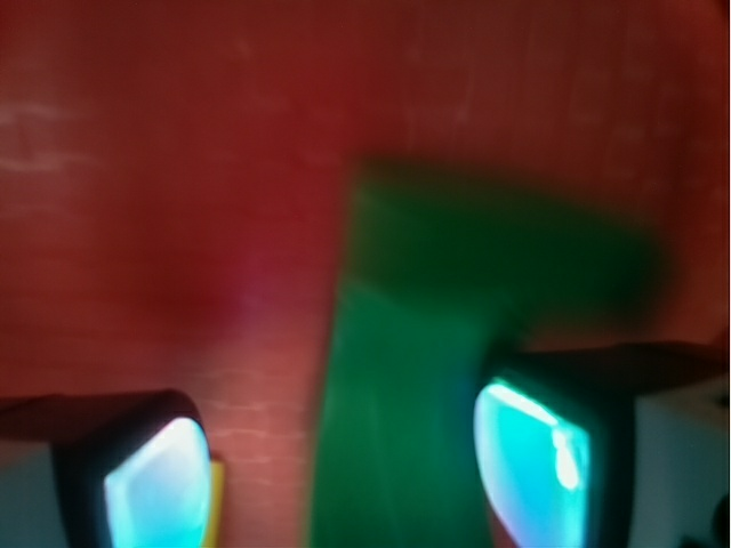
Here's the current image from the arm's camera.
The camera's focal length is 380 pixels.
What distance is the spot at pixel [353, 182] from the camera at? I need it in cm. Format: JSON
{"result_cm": 6.9}
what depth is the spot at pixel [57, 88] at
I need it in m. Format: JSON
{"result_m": 0.060}
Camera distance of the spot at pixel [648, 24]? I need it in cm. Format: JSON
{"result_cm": 6.1}
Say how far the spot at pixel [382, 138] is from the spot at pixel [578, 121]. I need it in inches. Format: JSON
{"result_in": 1.5}
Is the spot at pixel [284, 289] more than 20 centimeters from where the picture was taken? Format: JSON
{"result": false}
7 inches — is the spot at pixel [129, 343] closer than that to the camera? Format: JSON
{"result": true}
